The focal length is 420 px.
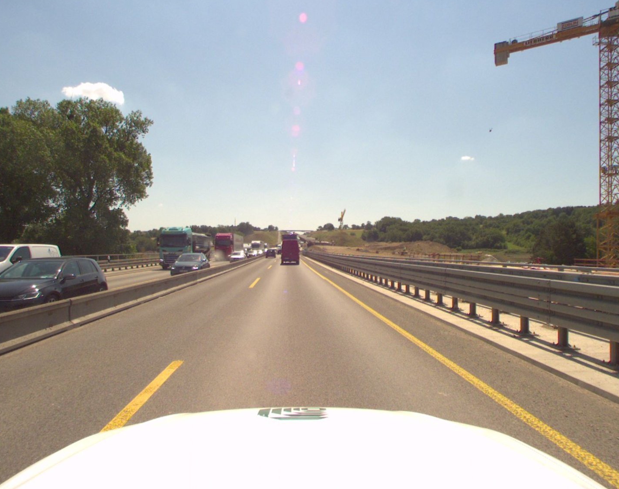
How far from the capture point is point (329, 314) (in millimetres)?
10031

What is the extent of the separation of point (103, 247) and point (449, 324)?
49479mm

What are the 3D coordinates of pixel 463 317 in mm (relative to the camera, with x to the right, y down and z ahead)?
(3233, 1542, 9151)

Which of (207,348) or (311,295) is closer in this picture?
(207,348)

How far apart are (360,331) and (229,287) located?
10920 millimetres

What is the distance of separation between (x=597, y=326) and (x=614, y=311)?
334mm

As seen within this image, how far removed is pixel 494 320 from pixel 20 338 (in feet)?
27.9

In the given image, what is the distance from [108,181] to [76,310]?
4836 cm

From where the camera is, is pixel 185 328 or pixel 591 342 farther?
pixel 185 328

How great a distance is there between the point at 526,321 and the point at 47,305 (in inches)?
334

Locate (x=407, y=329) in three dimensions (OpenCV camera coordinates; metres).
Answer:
(1.83, 1.62, 8.14)

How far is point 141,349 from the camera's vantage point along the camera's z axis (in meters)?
6.46

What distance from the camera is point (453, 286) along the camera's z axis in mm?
9742

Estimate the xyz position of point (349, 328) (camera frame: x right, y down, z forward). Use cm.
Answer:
(74, 161, 812)

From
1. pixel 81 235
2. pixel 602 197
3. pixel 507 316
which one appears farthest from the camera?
pixel 602 197

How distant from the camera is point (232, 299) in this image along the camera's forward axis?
43.3ft

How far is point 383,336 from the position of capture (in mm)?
7470

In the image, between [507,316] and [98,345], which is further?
[507,316]

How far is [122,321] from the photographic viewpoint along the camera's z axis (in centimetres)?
909

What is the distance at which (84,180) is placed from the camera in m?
50.2

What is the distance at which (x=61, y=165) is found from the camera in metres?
48.7

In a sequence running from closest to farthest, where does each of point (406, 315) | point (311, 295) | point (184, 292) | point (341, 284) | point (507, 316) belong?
point (507, 316)
point (406, 315)
point (311, 295)
point (184, 292)
point (341, 284)

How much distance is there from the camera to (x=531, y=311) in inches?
265
